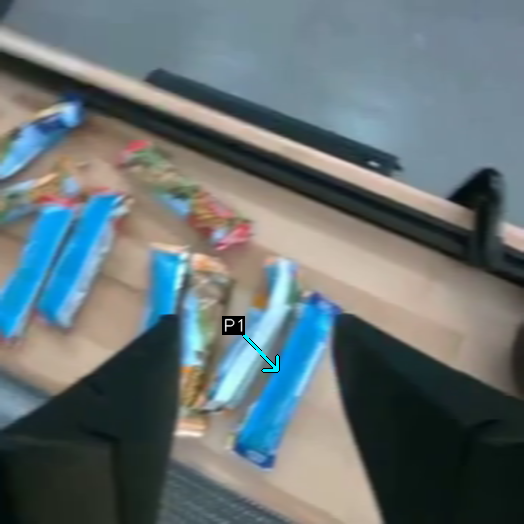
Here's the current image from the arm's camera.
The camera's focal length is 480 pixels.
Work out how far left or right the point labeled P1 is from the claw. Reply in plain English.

Just about 2.9 cm to the right.

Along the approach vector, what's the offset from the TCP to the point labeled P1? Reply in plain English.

Roughly 20.3 cm ahead of the tips.

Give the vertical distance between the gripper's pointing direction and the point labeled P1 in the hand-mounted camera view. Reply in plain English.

Offset is 14.3 cm down.

